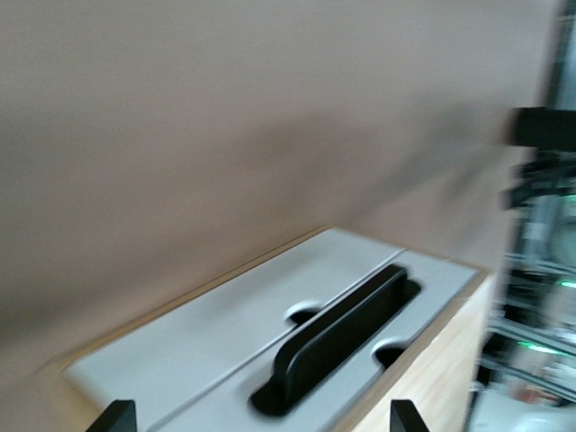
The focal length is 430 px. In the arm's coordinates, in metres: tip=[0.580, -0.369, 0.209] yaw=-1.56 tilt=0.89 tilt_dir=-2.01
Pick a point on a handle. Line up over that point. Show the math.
Handle: at (338, 332)
Going straight down, the gripper lands at: (42, 252)
Error right in the picture ≈ 0.124 m
Error up in the picture ≈ -0.060 m
Picture right, in the arm's axes = (cos(yaw), sin(yaw)) = (cos(-1.56), sin(-1.56)) = (0.011, -1.000)
Picture up, in the arm's axes = (-sin(yaw), cos(yaw)) = (1.000, 0.011)
Move = error right × picture right + error up × picture up = 0.124 × (0.011, -1.000) + (-0.060) × (1.000, 0.011) = (-0.059, -0.125) m
Target = tip + move = (0.580, -0.369) + (-0.059, -0.125) = (0.521, -0.494) m
Length of the move = √((-0.059)² + (-0.125)²) = 0.138 m
Lined up before the move (within 0.02 m)? 0.138 ≥ 0.02, so no
